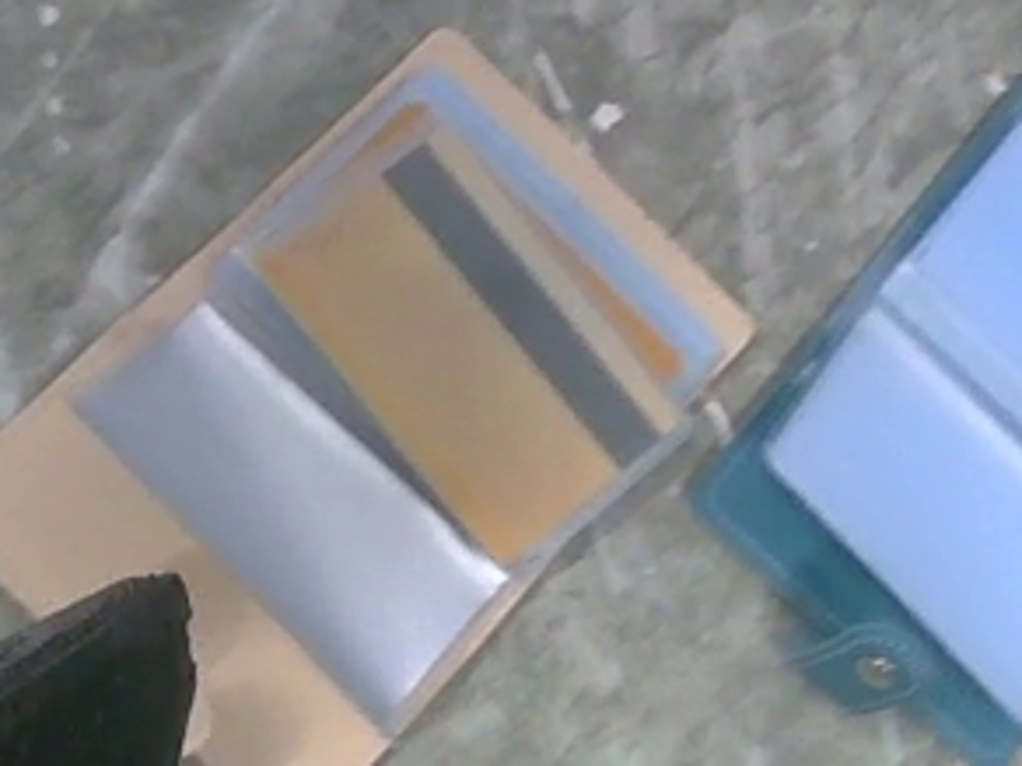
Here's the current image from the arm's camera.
[request] Longest side of the silver card — how long?
Options: 9cm | 18cm | 4cm | 37cm
[reply] 9cm
[request] Ignore everything else; how wide is the silver card?
Options: 2cm | 4cm
[reply] 4cm
[request] distance from camera to the silver card?
Options: 33cm | 15cm
[reply] 33cm
